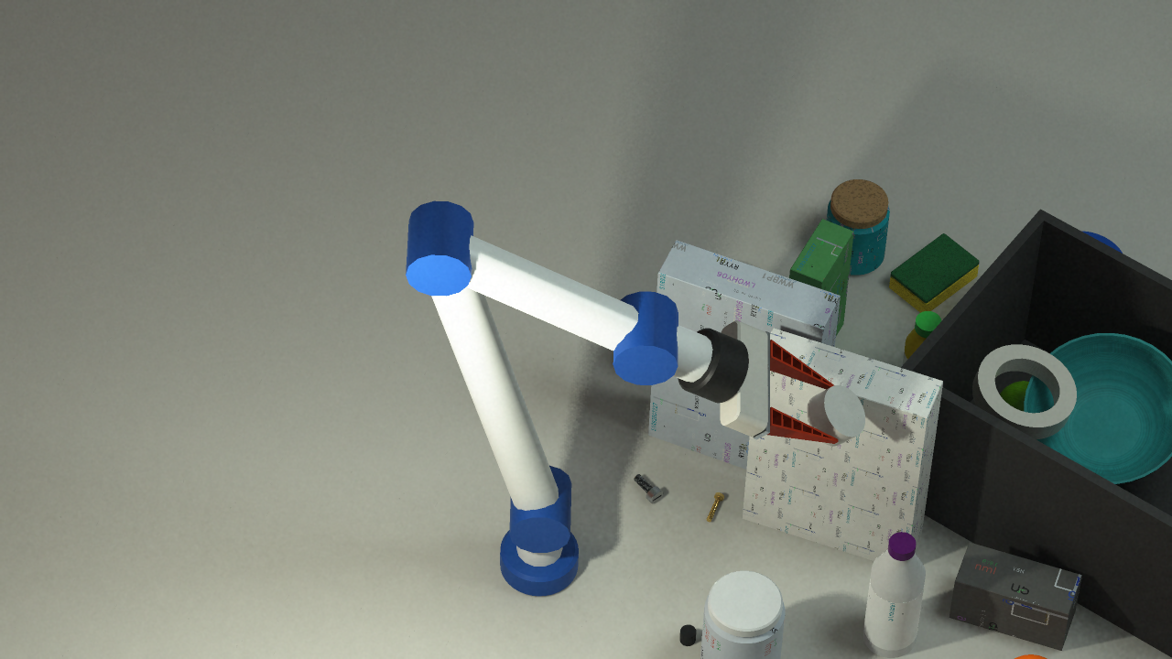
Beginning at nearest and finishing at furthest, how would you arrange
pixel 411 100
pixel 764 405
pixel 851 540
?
pixel 764 405 → pixel 851 540 → pixel 411 100

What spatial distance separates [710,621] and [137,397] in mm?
770

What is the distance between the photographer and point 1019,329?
520.7 cm

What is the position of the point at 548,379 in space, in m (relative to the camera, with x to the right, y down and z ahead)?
(-0.044, 0.059, 5.193)

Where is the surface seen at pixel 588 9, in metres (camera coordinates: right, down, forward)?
(0.003, -0.403, 5.568)

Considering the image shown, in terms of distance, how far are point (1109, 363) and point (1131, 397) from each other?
0.152ft

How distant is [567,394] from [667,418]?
141 mm

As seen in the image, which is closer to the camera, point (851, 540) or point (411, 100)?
point (851, 540)

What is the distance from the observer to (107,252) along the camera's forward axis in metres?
5.30

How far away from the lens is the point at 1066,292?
5138 millimetres

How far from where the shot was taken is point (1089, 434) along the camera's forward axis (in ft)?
16.57

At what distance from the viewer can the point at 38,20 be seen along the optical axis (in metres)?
5.53

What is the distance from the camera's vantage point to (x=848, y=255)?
514.3 centimetres

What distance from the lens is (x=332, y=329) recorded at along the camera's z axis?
17.163 feet

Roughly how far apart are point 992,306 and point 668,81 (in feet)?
2.06

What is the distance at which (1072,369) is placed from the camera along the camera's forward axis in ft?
16.61

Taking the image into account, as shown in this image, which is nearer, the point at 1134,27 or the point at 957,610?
the point at 957,610
